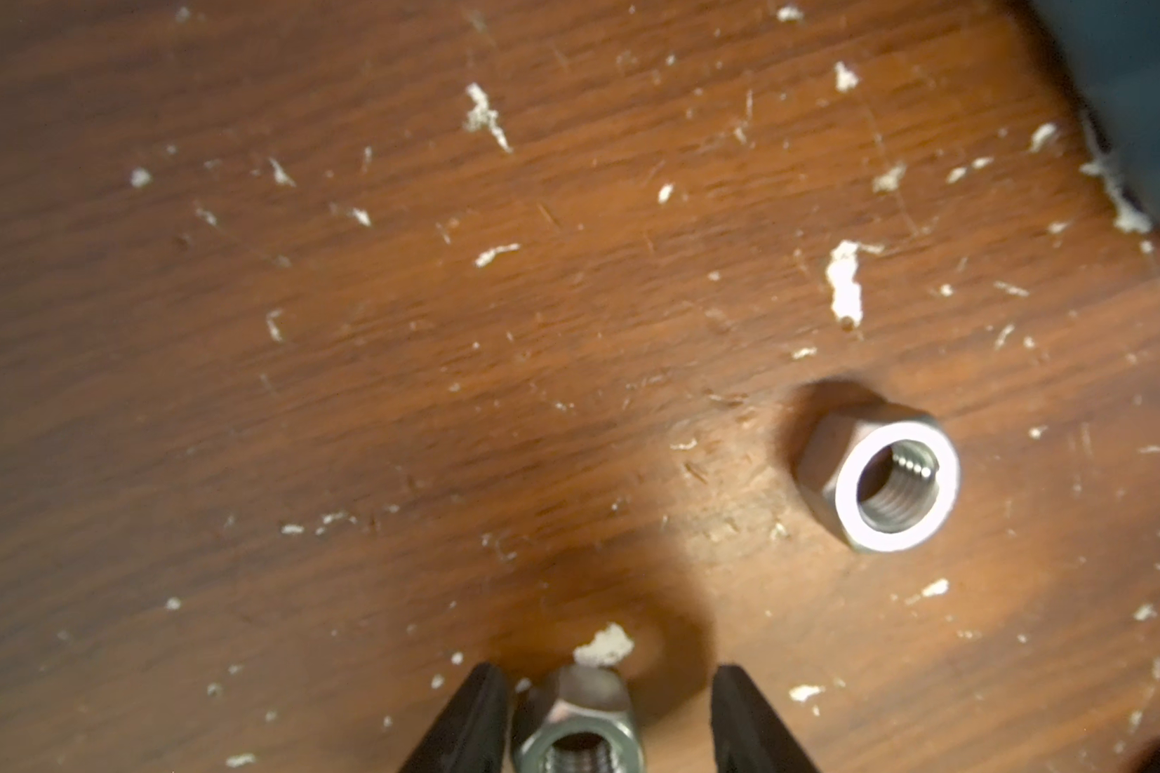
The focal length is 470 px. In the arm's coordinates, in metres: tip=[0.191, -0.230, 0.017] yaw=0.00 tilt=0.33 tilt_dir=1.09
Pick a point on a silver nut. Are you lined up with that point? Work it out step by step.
Silver nut: at (580, 741)
Spot straight below the gripper: (603, 676)
Gap right in the picture ≈ -0.004 m
Gap up in the picture ≈ -0.014 m
Picture right, in the arm's axes = (cos(yaw), sin(yaw)) = (cos(0.00), sin(0.00)) = (1.000, 0.000)
Picture up, in the arm's axes = (-sin(yaw), cos(yaw)) = (0.000, 1.000)
Move = gap right * picture right + gap up * picture up = -0.004 * (1.000, 0.000) + (-0.014) * (0.000, 1.000) = (-0.004, -0.014) m
Target = tip + move = (0.191, -0.230) + (-0.004, -0.014) = (0.187, -0.244) m
Distance to move = sqrt((-0.004)^2 + (-0.014)^2) = 0.015 m
Lined up (within 0.02 m)? 0.015 < 0.02, so yes
